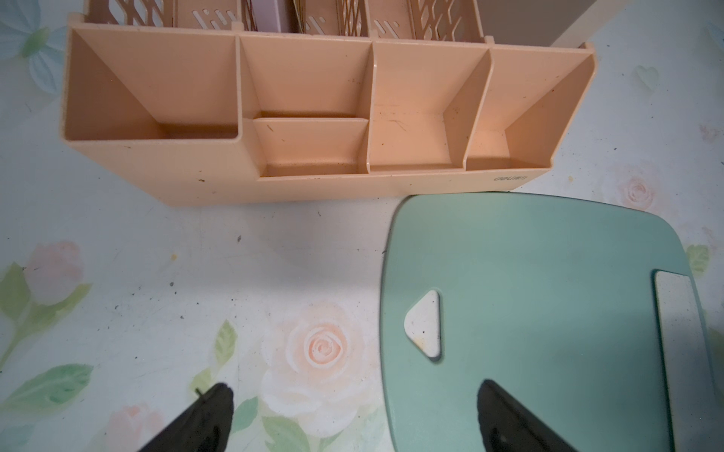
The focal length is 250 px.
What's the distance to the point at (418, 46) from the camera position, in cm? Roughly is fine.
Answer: 16 cm
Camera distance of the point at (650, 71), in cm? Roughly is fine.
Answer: 33 cm
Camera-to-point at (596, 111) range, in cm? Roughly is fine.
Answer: 30 cm
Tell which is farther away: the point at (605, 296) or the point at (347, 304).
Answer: the point at (605, 296)
